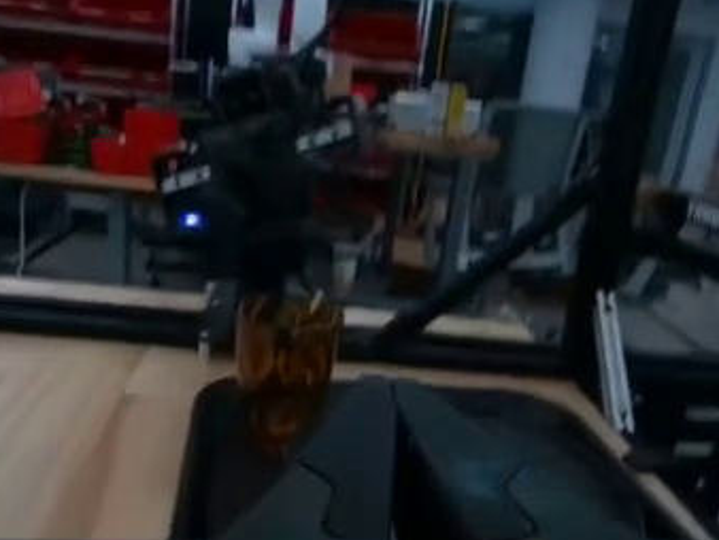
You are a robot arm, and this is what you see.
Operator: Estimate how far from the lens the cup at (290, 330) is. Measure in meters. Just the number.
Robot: 0.551
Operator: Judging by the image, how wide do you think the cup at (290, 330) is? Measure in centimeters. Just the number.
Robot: 7.6
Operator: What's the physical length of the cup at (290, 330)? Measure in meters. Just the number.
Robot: 0.127
